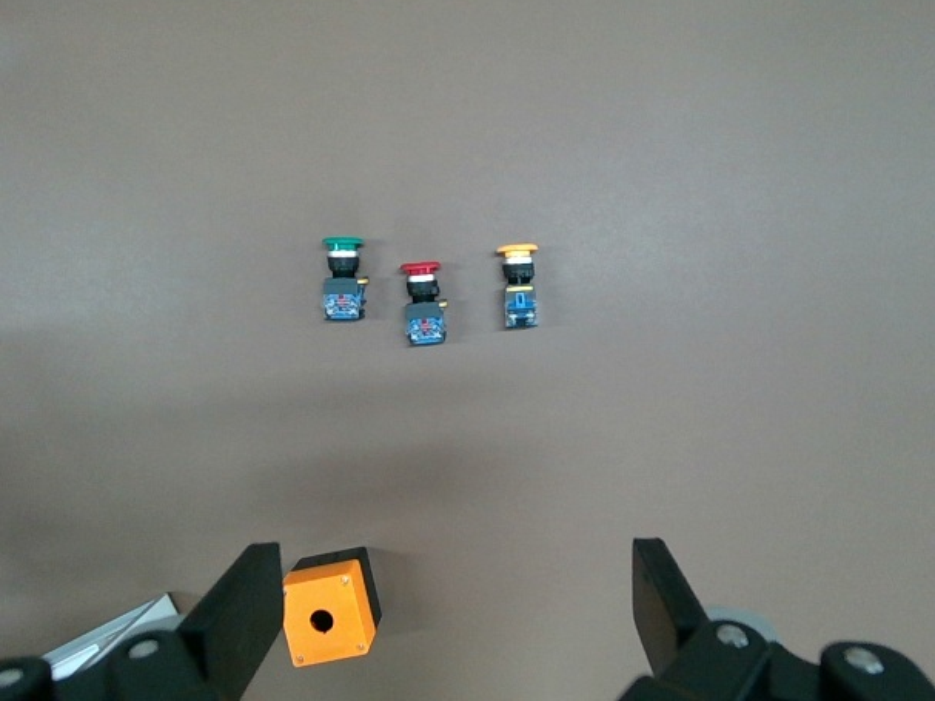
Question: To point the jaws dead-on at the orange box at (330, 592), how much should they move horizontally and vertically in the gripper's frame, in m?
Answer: left: 0.139 m; down: 0.222 m

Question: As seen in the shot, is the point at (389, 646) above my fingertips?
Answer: no

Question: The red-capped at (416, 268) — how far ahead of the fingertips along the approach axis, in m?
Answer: 0.409 m

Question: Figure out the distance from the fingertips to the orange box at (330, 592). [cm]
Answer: 44.6 cm

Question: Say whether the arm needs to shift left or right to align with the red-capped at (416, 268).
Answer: left

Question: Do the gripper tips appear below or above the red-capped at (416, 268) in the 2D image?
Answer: below

